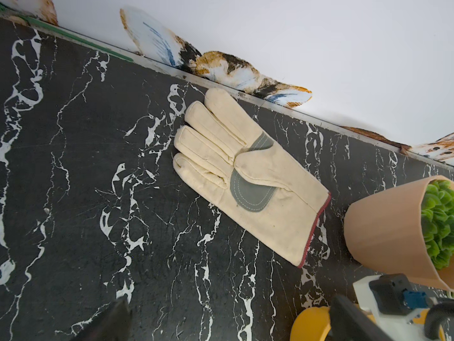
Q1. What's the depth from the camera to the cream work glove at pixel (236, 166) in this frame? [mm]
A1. 288 mm

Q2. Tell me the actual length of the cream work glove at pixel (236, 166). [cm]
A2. 24.3 cm

